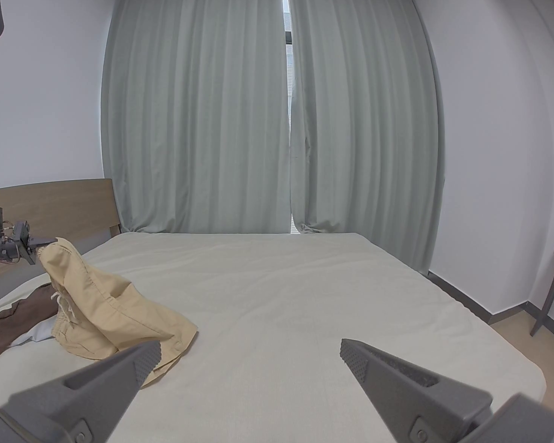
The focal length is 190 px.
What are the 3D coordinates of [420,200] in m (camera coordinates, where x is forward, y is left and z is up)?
(1.468, -1.213, 0.197)

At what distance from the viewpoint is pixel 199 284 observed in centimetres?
66.6

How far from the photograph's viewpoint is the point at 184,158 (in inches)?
53.12

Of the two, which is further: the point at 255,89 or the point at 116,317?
the point at 255,89

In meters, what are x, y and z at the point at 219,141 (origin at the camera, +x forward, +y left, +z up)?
(1.320, 0.399, 0.581)

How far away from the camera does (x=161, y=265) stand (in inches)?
31.82

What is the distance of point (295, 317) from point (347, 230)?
1.184 m

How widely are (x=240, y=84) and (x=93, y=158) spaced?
127.5 centimetres

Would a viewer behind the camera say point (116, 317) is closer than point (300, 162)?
Yes

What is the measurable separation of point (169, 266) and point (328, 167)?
121.1cm

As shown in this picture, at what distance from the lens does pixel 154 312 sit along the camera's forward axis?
14.38 inches

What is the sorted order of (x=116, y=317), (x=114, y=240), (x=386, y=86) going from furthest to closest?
(x=386, y=86) → (x=114, y=240) → (x=116, y=317)

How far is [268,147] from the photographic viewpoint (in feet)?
4.456

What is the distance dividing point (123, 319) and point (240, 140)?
1.305 m

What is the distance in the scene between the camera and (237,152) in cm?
134.5

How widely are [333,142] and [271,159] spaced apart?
46.3cm

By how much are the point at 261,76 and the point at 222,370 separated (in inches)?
64.99

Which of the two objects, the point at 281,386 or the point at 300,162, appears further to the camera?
the point at 300,162

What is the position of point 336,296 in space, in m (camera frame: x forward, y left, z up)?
(0.628, -0.208, -0.252)

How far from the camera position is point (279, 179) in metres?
1.406

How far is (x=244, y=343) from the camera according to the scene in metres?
0.402

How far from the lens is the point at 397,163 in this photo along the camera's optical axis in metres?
1.412

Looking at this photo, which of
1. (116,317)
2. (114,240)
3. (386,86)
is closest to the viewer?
(116,317)
